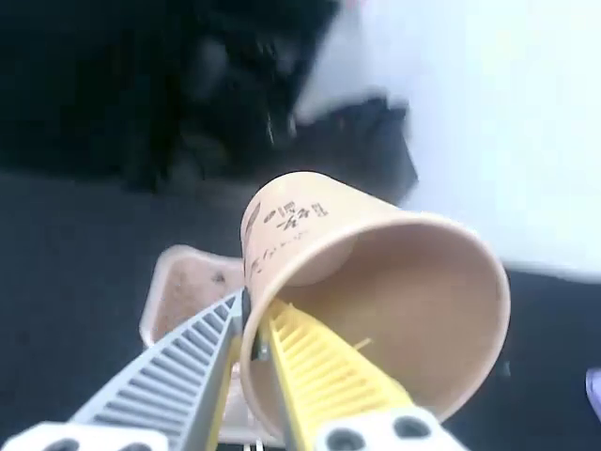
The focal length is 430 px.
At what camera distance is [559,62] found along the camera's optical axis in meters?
0.869

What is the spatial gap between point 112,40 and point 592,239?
1.012 meters

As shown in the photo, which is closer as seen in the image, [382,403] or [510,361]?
[382,403]

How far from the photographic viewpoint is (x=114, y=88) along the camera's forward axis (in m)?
0.836

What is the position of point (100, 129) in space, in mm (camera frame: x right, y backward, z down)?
(-391, -890, -188)

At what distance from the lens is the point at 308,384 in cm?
9.0

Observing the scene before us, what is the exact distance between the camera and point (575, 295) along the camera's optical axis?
661 mm

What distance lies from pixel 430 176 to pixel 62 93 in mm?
899

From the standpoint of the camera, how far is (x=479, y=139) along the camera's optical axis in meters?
1.042

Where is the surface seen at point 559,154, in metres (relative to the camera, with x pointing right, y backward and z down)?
(0.572, -0.908, -0.138)

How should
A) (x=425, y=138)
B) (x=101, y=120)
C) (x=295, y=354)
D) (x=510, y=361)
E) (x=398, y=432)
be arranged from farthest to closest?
(x=425, y=138) → (x=101, y=120) → (x=510, y=361) → (x=295, y=354) → (x=398, y=432)

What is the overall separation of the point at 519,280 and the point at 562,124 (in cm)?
44.3

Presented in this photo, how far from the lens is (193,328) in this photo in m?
0.105

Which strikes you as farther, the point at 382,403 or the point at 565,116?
the point at 565,116

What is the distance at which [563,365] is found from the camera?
0.558 metres

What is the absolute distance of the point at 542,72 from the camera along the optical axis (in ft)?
2.947

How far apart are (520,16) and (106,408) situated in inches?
42.12

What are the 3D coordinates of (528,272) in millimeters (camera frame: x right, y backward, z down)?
(369, -664, 81)

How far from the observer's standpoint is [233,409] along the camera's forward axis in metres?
0.333

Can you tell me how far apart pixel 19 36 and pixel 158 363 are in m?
0.785

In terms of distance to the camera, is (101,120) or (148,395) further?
(101,120)

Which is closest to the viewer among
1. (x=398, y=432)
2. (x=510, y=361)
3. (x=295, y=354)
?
(x=398, y=432)

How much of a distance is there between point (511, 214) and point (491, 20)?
1.439 ft
